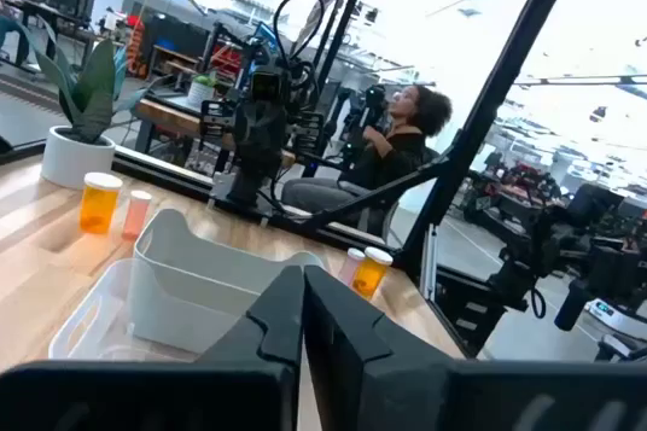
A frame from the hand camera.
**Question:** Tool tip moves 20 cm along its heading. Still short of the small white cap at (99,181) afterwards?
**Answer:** yes

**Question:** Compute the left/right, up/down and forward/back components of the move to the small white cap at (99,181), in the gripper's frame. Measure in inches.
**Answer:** left 9.0 in, down 2.7 in, forward 14.7 in

